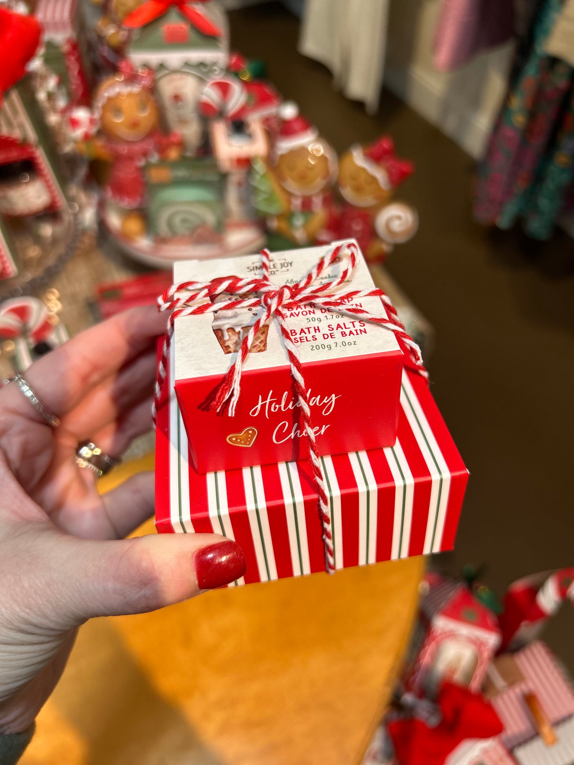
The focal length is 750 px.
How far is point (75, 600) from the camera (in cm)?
21.0
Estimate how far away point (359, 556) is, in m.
0.25
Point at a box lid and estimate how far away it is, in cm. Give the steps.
Location: (299, 320)
Opposite edges: (175, 322), (385, 313)
Apparent size = √((385 − 175)² + (322 − 313)²) = 210 px
Actual size ≈ 6.1 cm
Depth = focal length × actual size / apparent size = 750 × 6.1 / 210 = 21.8 cm
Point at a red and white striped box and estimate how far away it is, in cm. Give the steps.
Location: (286, 496)
Opposite edges: (155, 507), (465, 484)
Apparent size = √((465 − 155)² + (507 − 484)²) = 311 px
Actual size ≈ 9.6 cm
Depth = focal length × actual size / apparent size = 750 × 9.6 / 311 = 23.2 cm
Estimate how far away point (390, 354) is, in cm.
20.9
